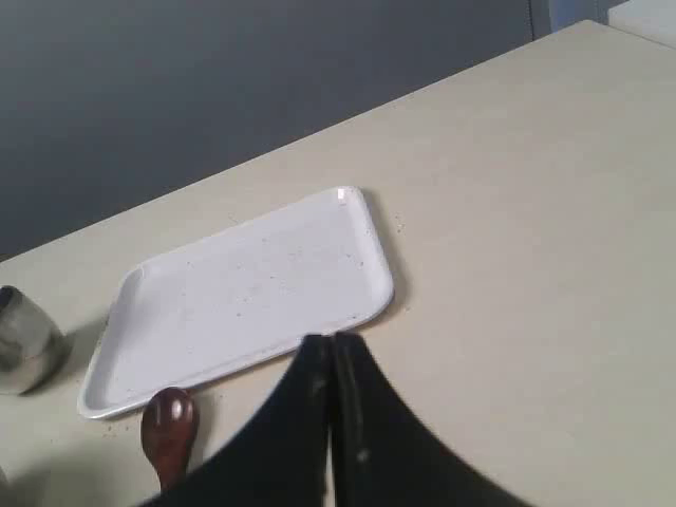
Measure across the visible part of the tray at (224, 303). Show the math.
Physical size ≈ 26.9 cm
Edge pixels: (95, 351), (380, 243)
Size in pixels = √((380 − 95)² + (351 − 243)²) = 305 px
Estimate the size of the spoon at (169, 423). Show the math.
Physical size ≈ 5.7 cm
Edge pixels: (157, 473), (178, 389)
Size in pixels = √((178 − 157)² + (473 − 389)²) = 87 px
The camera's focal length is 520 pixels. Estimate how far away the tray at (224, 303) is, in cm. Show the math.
Depth = focal length × physical size ÷ size in pixels = 520 × 26.9 ÷ 305 = 45.9 cm
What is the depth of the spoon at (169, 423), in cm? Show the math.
Depth = focal length × physical size ÷ size in pixels = 520 × 5.7 ÷ 87 = 34.1 cm
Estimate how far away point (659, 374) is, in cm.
28.0
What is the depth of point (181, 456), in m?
0.346
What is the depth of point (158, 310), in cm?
50.9
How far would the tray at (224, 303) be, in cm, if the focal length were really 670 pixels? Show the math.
Depth = focal length × physical size ÷ size in pixels = 670 × 26.9 ÷ 305 = 59.1 cm
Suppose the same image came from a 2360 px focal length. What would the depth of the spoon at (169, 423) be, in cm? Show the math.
Depth = focal length × physical size ÷ size in pixels = 2360 × 5.7 ÷ 87 = 154.6 cm
